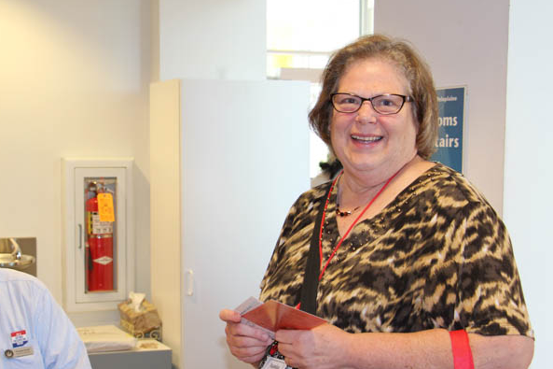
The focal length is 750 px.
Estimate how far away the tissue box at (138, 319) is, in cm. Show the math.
Opposite edges: (119, 321), (161, 321)
Actual size ≈ 25.9 cm
Size in the image = 161 - 119 = 42 px
Depth = focal length · actual size / size in the image = 750 · 25.9 / 42 = 462.5 cm
